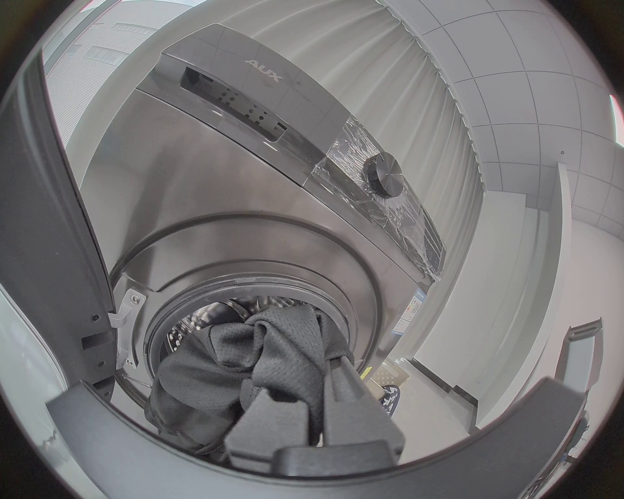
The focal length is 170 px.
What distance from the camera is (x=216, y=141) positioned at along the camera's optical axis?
0.120 metres

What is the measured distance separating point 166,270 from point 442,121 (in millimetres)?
1914

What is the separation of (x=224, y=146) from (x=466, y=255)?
275.0 cm

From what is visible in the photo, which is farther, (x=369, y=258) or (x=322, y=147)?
(x=369, y=258)

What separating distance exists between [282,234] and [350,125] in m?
0.151

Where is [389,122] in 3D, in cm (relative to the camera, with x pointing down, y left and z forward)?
(-73.1, -44.9, 78.0)

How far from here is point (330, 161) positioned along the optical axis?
159 millimetres

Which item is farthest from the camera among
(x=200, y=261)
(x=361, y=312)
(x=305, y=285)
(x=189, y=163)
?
(x=361, y=312)

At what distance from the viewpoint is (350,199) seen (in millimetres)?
185

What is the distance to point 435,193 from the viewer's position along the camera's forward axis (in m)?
1.105

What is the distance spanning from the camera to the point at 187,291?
0.482 ft

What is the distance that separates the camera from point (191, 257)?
0.145 metres

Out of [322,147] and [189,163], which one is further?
[322,147]

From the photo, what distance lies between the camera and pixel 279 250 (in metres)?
0.183

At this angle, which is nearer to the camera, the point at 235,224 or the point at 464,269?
the point at 235,224

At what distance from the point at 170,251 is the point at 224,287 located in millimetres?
66

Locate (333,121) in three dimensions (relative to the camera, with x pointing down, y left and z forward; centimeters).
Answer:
(-13.8, -2.3, 15.5)

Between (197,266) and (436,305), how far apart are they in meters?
2.288

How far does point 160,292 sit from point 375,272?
0.893ft

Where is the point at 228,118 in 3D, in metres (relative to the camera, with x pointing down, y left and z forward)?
(-0.116, 0.074, 0.117)

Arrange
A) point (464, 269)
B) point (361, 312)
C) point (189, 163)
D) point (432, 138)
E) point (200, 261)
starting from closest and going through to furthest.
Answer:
point (189, 163), point (200, 261), point (361, 312), point (432, 138), point (464, 269)

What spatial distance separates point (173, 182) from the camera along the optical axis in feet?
0.372

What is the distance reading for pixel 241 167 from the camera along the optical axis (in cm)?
13.5
